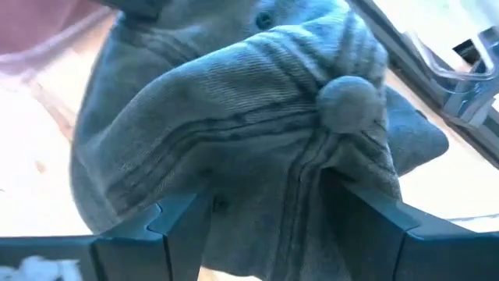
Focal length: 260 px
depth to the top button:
0.078m
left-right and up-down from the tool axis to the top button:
right by 0.020m / up by 0.039m
